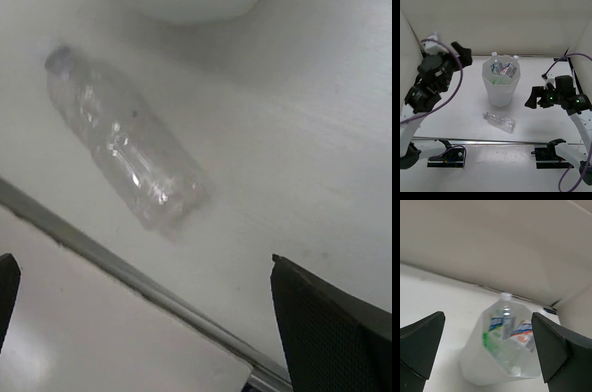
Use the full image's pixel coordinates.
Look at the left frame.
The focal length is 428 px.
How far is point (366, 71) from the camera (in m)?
0.31
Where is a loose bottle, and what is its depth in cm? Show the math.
Pixel: (122, 149)
Opposite edges: (51, 51), (188, 215)
Apparent span = √((188 − 51)² + (215 − 51)²) = 214 px
Physical span ≈ 20.0 cm
Distance from the camera = focal length × physical span ÷ apparent span = 428 × 20.0 ÷ 214 = 40.0 cm
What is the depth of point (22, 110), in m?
0.47
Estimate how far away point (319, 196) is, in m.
0.34
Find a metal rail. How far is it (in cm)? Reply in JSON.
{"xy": [84, 242], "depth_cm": 45.5}
